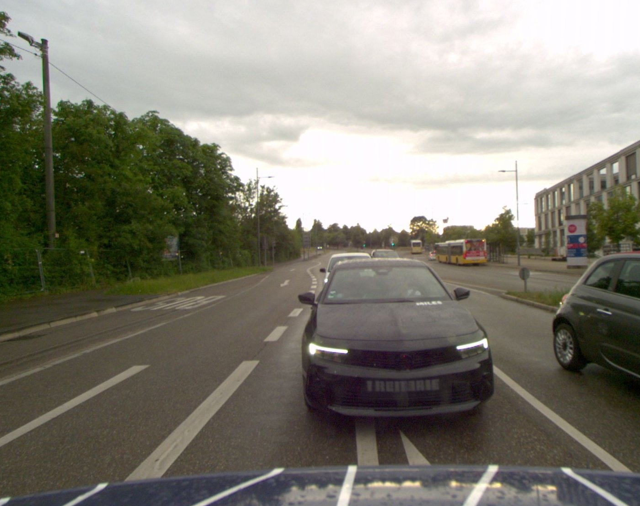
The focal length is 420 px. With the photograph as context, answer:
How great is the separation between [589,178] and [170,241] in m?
65.0

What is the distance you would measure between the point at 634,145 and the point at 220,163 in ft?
169

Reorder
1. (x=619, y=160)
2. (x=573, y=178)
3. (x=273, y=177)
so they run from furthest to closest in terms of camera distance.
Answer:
(x=573, y=178)
(x=619, y=160)
(x=273, y=177)

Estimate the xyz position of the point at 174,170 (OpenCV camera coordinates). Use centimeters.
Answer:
(-1148, -658, 3455)

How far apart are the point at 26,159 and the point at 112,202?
35.3 ft

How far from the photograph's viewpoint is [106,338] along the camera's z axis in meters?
9.91

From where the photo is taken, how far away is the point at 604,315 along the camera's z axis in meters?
4.23

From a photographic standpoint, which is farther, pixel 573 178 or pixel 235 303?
pixel 573 178

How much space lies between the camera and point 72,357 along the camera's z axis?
805cm

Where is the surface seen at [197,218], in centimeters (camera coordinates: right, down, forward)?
(-1007, -283, 3582)

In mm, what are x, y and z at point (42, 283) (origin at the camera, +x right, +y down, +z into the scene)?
(-11524, 1292, 18552)

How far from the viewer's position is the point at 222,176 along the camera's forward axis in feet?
125

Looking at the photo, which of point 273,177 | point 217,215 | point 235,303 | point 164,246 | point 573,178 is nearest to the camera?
point 235,303

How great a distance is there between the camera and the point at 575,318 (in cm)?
486

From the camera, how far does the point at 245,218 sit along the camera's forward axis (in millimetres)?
56885

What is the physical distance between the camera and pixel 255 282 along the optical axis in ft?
85.8

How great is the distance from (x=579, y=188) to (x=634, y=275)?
78099mm

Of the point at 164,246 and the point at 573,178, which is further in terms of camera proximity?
the point at 573,178

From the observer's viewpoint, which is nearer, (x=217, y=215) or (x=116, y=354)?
(x=116, y=354)

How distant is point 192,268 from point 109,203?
8.99 m

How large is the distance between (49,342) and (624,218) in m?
28.0

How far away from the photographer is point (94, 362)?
751cm

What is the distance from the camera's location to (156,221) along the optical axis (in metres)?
27.6
